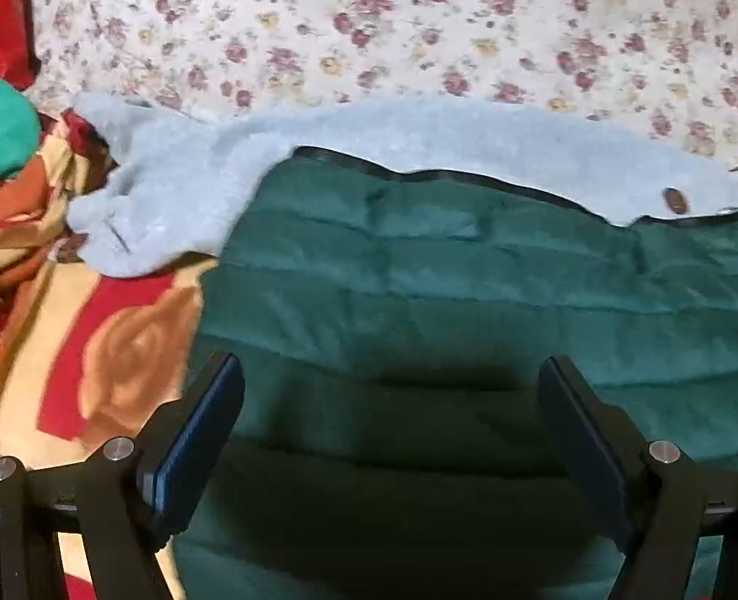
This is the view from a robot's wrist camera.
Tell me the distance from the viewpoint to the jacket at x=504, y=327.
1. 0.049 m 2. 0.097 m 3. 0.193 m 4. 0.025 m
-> 3.
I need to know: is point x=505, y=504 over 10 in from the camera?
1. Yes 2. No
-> 2.
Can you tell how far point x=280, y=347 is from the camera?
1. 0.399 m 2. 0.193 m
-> 2.
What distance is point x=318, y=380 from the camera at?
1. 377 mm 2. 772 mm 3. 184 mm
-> 3.
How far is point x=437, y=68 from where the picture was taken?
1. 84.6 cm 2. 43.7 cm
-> 2.
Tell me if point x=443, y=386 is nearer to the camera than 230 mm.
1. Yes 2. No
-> 1.
